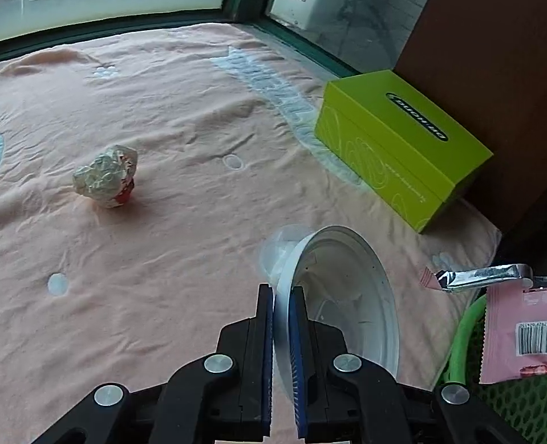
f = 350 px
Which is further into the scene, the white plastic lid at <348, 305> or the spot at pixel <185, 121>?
The spot at pixel <185, 121>
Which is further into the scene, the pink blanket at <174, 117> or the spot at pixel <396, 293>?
The pink blanket at <174, 117>
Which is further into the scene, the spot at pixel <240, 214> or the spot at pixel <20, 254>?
The spot at pixel <240, 214>
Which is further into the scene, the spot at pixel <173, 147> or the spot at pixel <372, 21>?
The spot at pixel <372, 21>
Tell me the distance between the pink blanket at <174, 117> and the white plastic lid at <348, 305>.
34.7 centimeters
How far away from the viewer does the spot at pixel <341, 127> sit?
43.7 centimeters
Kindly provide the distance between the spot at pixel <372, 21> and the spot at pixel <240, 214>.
104.6 centimeters
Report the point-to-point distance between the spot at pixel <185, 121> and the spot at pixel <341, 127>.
19.9 centimeters
